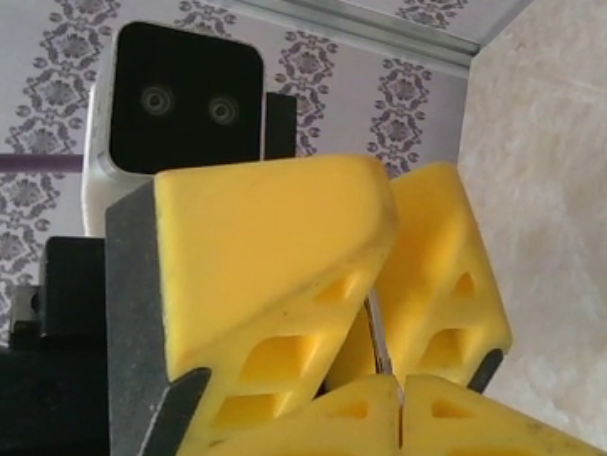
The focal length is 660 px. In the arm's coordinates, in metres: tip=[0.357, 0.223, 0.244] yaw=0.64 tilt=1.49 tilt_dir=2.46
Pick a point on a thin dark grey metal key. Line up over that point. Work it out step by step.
Thin dark grey metal key: at (379, 339)
Where the gripper would land: (403, 410)
Error right in the image ≈ -0.016 m
Error up in the image ≈ 0.022 m
Image right, in the arm's axes = (cos(yaw), sin(yaw)) = (cos(0.64), sin(0.64)) = (0.802, 0.597)
Image up, in the arm's axes = (-sin(yaw), cos(yaw)) = (-0.597, 0.802)
Move = error right × image right + error up × image up = -0.016 × (0.802, 0.597) + 0.022 × (-0.597, 0.802) = (-0.026, 0.008) m
Goal = tip + move = (0.357, 0.223) + (-0.026, 0.008) = (0.331, 0.231) m
Distance to move = √((-0.026)² + 0.008²) = 0.027 m
Lined up to begin with (within 0.02 m)? 0.027 ≥ 0.02, so no
